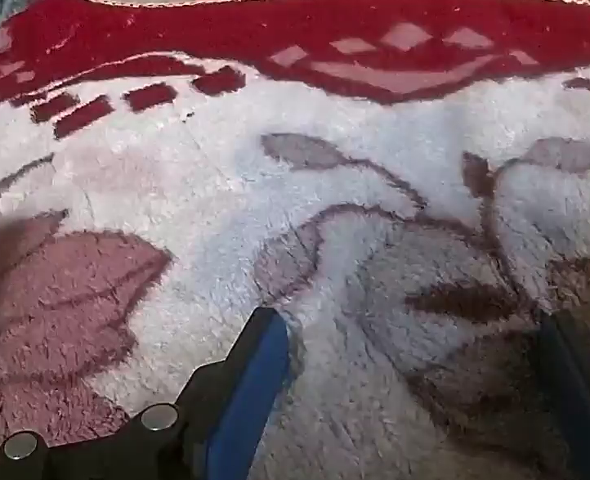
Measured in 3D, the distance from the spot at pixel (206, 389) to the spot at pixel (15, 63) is 27.8 cm.
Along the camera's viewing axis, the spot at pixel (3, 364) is 12.7 cm out.
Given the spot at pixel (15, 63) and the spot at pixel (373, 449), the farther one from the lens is the spot at pixel (15, 63).
